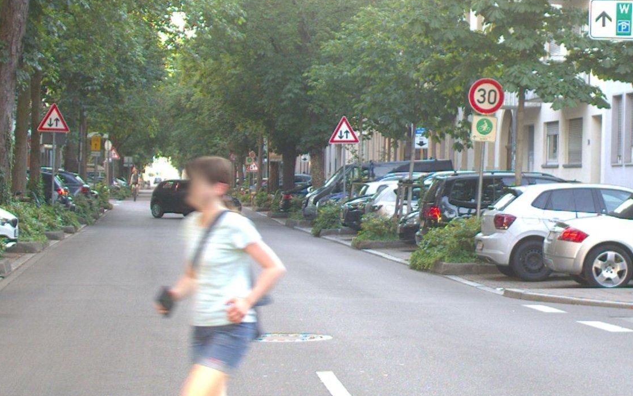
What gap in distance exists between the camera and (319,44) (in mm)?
66721

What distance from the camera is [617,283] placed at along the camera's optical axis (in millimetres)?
25710

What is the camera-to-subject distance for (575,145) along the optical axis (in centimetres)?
5526

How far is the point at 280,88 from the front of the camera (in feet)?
247

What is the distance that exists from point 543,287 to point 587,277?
3.90m

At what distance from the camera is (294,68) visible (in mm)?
64997

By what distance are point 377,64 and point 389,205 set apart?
7636 mm

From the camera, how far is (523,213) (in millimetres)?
28332

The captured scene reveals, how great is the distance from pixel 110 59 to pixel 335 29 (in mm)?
13583

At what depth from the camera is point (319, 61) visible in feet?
214

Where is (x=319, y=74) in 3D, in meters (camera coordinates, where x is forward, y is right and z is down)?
(64.94, 0.11, -4.07)

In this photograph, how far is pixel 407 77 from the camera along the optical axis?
4447 centimetres

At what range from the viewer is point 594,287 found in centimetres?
2473

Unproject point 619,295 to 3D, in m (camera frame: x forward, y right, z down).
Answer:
(23.38, 3.64, 1.16)

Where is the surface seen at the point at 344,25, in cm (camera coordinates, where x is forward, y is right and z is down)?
(6373, 91, -556)
